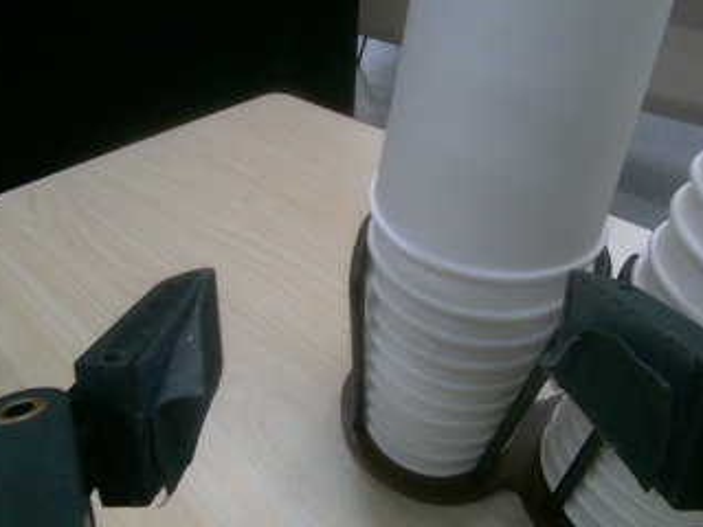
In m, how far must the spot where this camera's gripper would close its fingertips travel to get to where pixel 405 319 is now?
0.07

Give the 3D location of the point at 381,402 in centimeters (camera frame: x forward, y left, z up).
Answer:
(22.8, -1.4, -6.6)

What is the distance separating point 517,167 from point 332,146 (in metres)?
0.44

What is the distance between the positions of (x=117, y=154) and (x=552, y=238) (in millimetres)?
522

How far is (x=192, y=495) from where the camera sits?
24.5 cm

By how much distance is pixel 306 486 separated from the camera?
0.25 m

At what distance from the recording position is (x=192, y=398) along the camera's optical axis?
80mm

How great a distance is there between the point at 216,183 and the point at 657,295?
1.383ft

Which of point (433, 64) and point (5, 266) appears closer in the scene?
point (433, 64)

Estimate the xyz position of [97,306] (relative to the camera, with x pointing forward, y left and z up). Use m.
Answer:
(0.350, 0.188, -0.032)

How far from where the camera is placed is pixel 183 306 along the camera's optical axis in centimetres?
8.1

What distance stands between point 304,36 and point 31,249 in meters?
1.23

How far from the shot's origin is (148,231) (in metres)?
0.42

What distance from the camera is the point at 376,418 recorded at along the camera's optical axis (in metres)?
0.24

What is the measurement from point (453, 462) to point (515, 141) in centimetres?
16.1

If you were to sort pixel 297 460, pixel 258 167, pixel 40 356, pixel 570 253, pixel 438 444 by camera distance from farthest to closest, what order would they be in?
pixel 258 167 > pixel 40 356 > pixel 297 460 > pixel 438 444 > pixel 570 253

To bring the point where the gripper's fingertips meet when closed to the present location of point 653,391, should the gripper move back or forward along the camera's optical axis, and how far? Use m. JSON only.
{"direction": "back", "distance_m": 0.041}

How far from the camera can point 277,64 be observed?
53.08 inches

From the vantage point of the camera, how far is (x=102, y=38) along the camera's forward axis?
2.956 feet

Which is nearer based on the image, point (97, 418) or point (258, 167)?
point (97, 418)

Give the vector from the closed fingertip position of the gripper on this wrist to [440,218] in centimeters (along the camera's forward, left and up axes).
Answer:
(4.4, -2.2, 2.1)

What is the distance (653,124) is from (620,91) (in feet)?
7.56

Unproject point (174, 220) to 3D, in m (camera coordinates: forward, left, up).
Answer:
(0.437, 0.163, 0.040)

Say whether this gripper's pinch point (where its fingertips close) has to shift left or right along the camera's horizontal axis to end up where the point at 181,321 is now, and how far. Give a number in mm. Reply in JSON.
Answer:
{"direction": "left", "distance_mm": 35}

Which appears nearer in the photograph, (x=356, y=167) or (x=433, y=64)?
(x=433, y=64)

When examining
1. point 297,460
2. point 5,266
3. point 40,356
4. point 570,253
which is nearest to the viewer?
point 570,253

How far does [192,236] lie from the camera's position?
1.374ft
